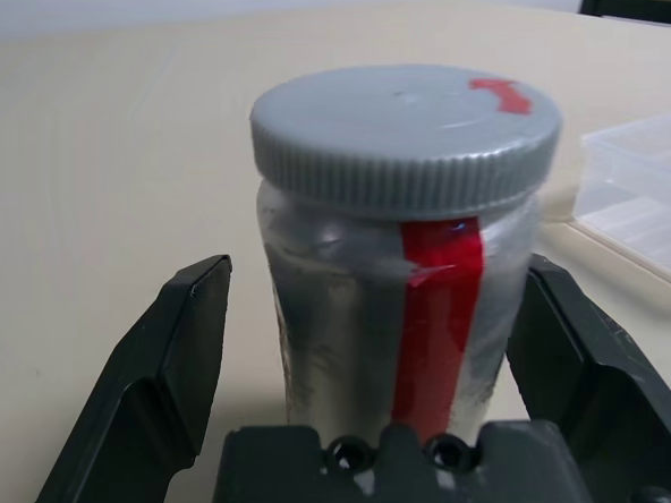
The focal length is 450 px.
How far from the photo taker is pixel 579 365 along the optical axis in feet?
0.26

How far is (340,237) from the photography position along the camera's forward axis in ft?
0.22

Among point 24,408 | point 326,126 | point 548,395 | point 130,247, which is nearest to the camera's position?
point 326,126

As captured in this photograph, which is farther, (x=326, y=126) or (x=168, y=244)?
(x=168, y=244)

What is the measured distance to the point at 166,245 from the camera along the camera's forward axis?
23.0 centimetres

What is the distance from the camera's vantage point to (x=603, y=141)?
0.22 meters

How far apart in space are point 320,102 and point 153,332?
0.05 meters

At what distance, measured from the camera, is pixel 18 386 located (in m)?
0.16

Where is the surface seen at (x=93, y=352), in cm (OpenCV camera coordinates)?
(-9.5, 4.0, 17.3)

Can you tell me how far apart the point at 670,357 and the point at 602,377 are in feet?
0.42

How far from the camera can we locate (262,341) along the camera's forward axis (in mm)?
179

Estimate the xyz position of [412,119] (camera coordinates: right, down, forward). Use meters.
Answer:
(0.011, -0.019, 0.063)

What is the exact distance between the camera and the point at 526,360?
0.10 m

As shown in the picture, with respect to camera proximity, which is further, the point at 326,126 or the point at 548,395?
the point at 548,395

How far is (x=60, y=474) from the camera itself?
6.3 cm

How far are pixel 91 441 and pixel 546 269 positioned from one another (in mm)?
93

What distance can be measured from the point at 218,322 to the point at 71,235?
0.17 metres

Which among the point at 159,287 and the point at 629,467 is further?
the point at 159,287

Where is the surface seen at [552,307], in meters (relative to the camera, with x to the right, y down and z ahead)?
(0.043, 0.011, 0.090)

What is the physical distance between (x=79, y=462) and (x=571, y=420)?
0.08 meters

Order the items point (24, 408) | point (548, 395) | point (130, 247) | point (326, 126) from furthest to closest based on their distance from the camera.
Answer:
point (130, 247) → point (24, 408) → point (548, 395) → point (326, 126)

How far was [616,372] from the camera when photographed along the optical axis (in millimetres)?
75

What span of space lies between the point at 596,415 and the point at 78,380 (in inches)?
6.51
